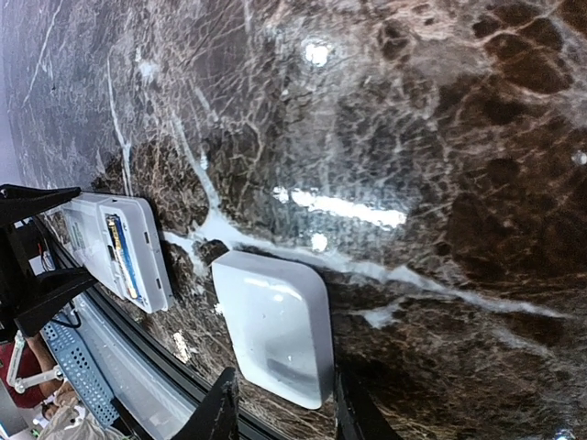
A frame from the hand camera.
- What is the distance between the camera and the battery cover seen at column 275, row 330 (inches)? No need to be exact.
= 3
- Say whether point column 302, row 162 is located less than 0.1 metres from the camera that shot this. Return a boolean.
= True
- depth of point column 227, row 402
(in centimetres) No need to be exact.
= 7
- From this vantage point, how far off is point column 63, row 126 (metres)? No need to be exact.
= 0.18
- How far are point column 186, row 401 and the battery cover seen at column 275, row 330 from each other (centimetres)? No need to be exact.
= 18
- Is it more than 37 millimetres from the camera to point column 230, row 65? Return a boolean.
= True
